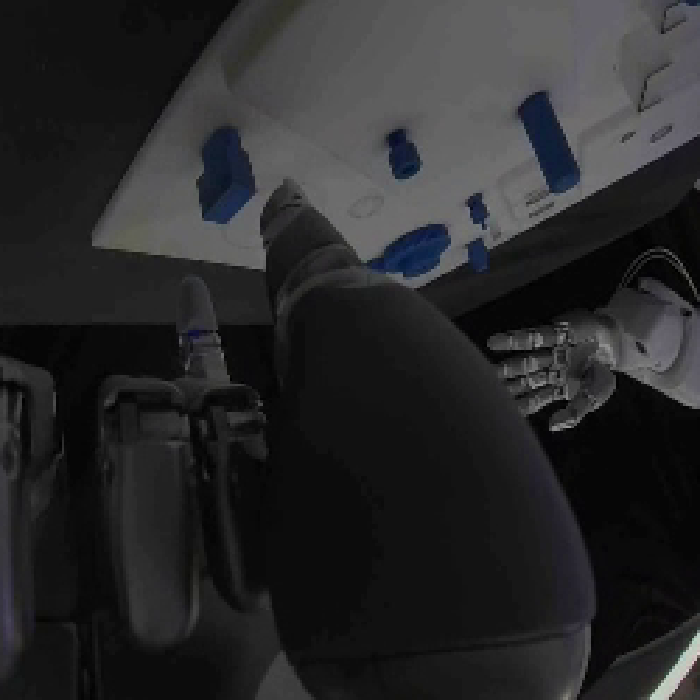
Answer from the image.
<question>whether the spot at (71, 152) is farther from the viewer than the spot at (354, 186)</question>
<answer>No</answer>
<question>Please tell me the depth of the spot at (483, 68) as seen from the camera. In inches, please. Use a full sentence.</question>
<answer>From the viewpoint of this photo, the spot at (483, 68) is 5.1 inches away.</answer>
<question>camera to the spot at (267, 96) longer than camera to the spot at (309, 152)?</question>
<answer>No</answer>
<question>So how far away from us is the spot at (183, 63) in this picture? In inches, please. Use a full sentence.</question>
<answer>As far as I can tell, the spot at (183, 63) is 4.3 inches from the camera.</answer>
